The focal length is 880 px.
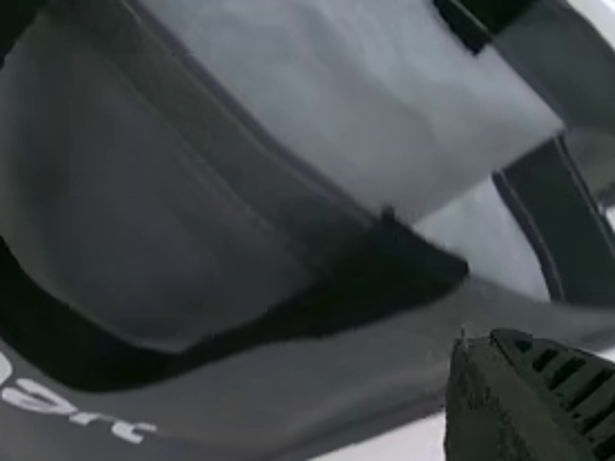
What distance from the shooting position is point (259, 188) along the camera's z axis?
218 millimetres

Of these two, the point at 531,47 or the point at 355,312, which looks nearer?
the point at 355,312

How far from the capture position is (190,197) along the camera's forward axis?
0.766ft

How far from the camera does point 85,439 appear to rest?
398 millimetres

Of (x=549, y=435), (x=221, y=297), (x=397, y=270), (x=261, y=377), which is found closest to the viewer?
(x=549, y=435)

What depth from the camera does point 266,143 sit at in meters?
0.208

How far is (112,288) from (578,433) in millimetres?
211

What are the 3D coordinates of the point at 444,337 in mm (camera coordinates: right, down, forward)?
(39, 31, 258)

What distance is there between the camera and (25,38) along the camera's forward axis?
22.2 cm

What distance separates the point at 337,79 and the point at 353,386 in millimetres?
127

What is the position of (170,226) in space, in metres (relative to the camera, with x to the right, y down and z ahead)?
(-0.039, -0.001, 0.247)

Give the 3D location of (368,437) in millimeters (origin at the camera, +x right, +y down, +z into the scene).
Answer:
(24, 81, 341)

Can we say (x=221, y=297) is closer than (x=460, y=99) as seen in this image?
Yes

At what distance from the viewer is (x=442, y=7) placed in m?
0.321

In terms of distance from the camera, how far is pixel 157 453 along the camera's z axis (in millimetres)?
392

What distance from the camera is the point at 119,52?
0.688 ft

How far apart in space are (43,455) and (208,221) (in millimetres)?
254

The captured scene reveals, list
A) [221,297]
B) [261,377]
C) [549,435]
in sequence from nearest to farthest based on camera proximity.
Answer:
1. [549,435]
2. [221,297]
3. [261,377]

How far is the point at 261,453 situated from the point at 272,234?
171 mm

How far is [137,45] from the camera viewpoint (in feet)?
0.672

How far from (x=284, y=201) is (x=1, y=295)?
12.1 cm

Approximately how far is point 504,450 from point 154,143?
151mm

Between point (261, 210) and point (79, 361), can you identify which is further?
point (79, 361)
